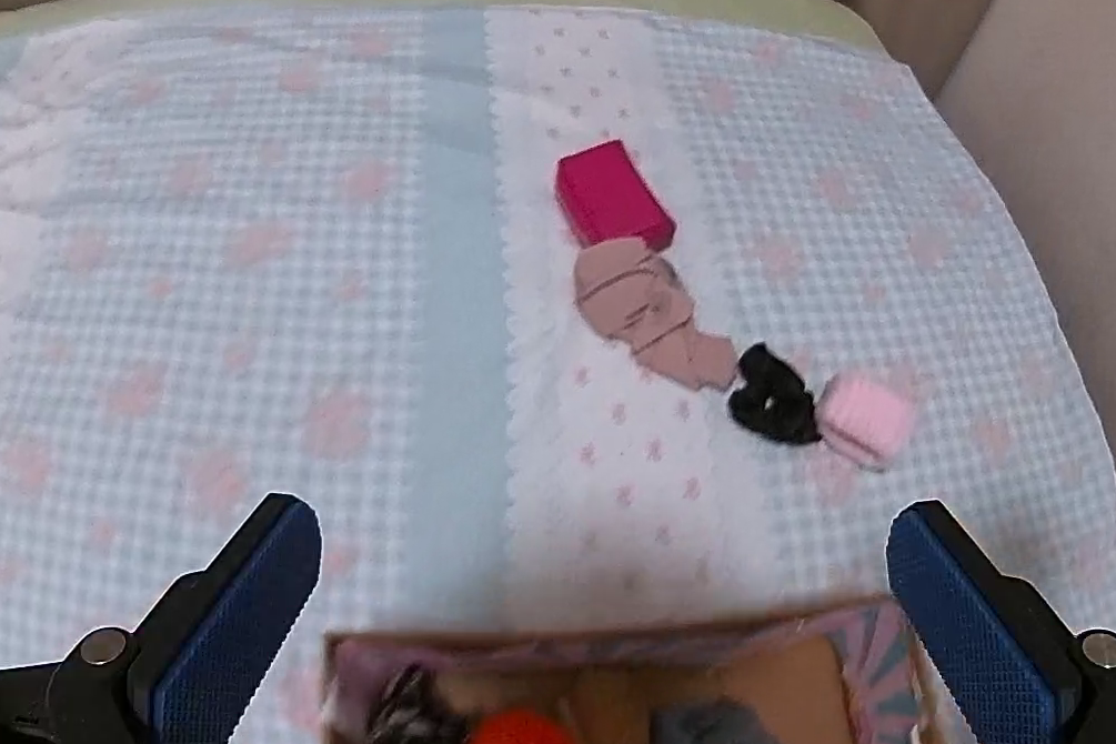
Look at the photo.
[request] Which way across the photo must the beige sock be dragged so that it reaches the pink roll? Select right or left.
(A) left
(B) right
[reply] B
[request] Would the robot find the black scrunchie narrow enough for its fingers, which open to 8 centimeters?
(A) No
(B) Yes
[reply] B
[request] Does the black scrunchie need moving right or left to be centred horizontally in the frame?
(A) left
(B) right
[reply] A
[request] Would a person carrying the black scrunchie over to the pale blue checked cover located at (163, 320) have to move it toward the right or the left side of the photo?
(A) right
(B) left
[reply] B
